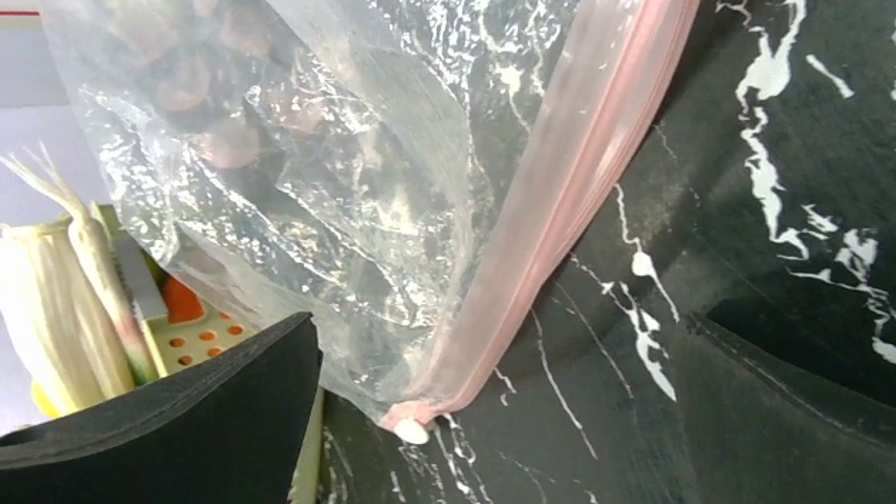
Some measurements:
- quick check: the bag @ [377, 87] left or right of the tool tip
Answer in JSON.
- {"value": "left"}
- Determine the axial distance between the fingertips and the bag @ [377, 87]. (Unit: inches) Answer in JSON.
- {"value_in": 4.9}
